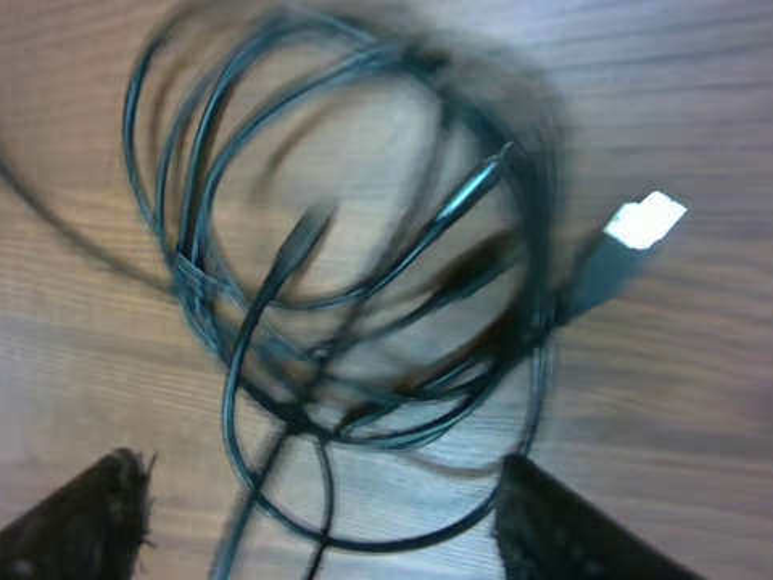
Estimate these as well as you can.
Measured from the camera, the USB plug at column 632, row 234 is 17 centimetres away.
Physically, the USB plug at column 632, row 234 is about 5 centimetres in length.
